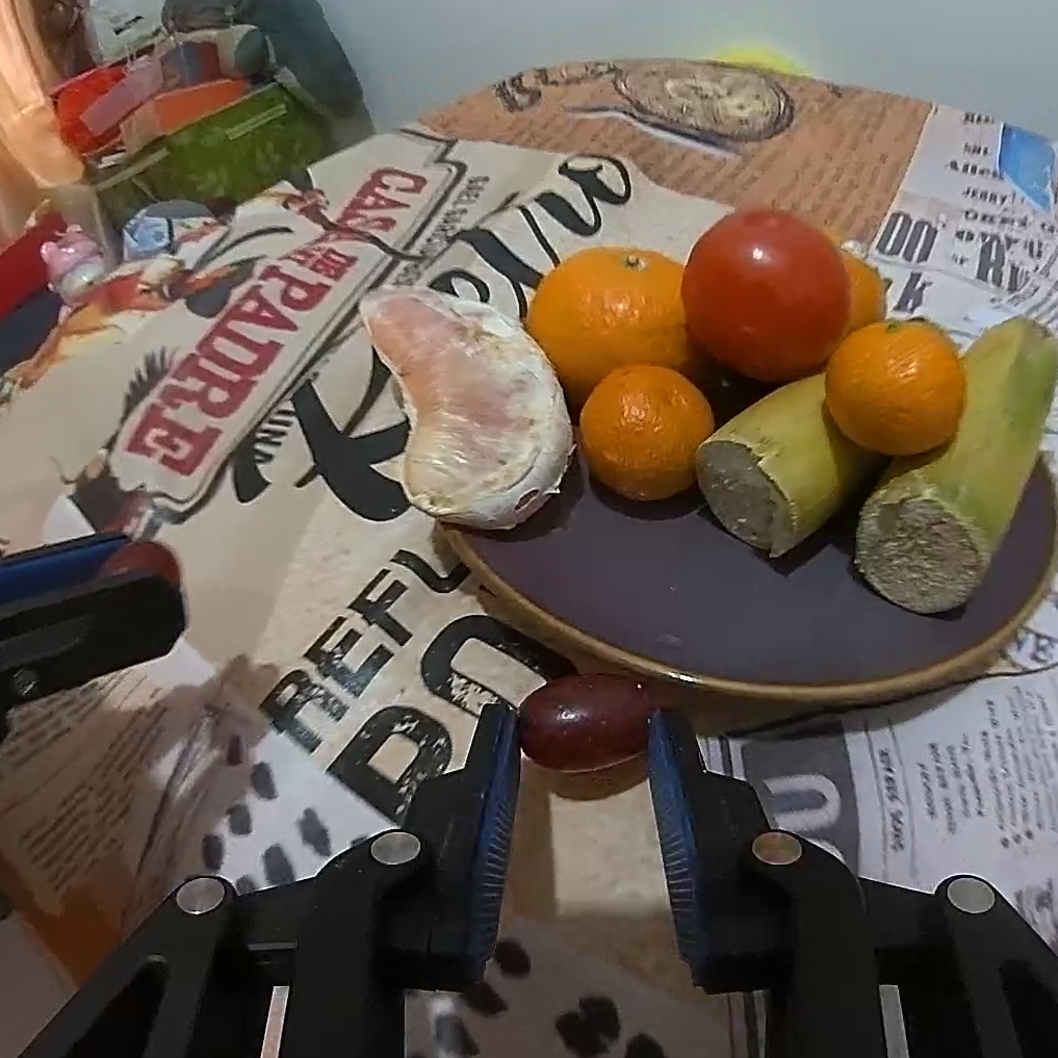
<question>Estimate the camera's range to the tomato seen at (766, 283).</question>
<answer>5.6 inches</answer>
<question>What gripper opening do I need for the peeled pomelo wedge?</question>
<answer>1.6 inches</answer>
